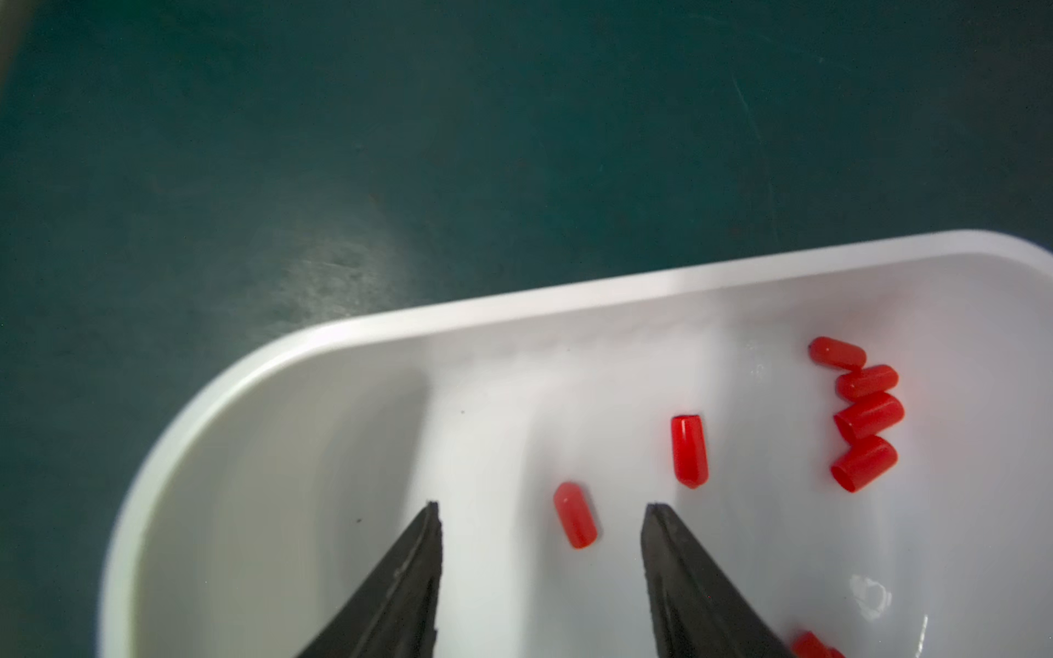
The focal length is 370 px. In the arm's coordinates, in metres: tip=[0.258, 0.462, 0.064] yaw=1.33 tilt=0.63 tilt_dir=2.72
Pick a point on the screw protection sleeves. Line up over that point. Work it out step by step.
Screw protection sleeves: at (575, 515)
Going straight down, the gripper lands at: (519, 481)
Offset right in the picture ≈ 0.022 m
Offset up in the picture ≈ -0.012 m
Picture right, in the arm's axes = (cos(yaw), sin(yaw)) = (cos(1.33), sin(1.33)) = (0.238, 0.971)
Picture up, in the arm's axes = (-sin(yaw), cos(yaw)) = (-0.971, 0.238)
Move = offset right × picture right + offset up × picture up = 0.022 × (0.238, 0.971) + (-0.012) × (-0.971, 0.238) = (0.017, 0.019) m
New position = tip + move = (0.258, 0.462) + (0.017, 0.019) = (0.275, 0.481) m
Length of the move = √(0.017² + 0.019²) = 0.025 m
Lined up already (within 0.02 m)? 0.025 ≥ 0.02, so no
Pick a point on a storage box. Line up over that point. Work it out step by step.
Storage box: at (513, 307)
Going straight down, the gripper lands at: (519, 481)
Offset right in the picture ≈ -0.008 m
Offset up in the picture ≈ 0.052 m
Picture right, in the arm's axes = (cos(yaw), sin(yaw)) = (cos(1.33), sin(1.33)) = (0.238, 0.971)
Picture up, in the arm's axes = (-sin(yaw), cos(yaw)) = (-0.971, 0.238)
Move = offset right × picture right + offset up × picture up = -0.008 × (0.238, 0.971) + 0.052 × (-0.971, 0.238) = (-0.052, 0.005) m
New position = tip + move = (0.258, 0.462) + (-0.052, 0.005) = (0.206, 0.467) m
Length of the move = √((-0.052)² + 0.005²) = 0.052 m
Lined up already (within 0.02 m)? 0.052 ≥ 0.02, so no
